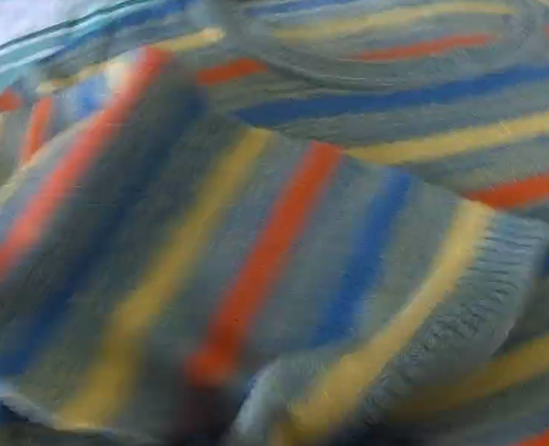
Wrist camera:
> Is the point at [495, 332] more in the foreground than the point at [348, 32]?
Yep
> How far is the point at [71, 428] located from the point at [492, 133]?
7 in
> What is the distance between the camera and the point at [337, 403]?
4 in
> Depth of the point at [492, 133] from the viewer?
6 in
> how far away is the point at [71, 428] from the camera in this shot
4 in
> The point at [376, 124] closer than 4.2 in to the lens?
Nope
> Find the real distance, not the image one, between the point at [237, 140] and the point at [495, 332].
4 in
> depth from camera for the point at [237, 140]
6 in
